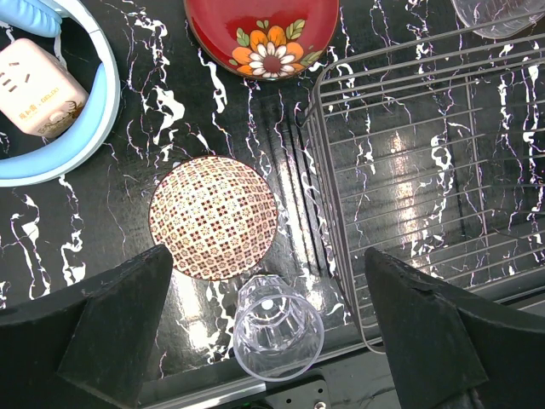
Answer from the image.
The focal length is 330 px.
(1) From the camera's own point of view, is the white power socket toward its right or left?
A. left
B. right
Solution: A. left
(2) Suppose a hand presses on the camera-view left side of the white power socket and shoves it sideways; will the white power socket go toward the gripper or away from the gripper?
A. toward the gripper
B. away from the gripper
Solution: A. toward the gripper
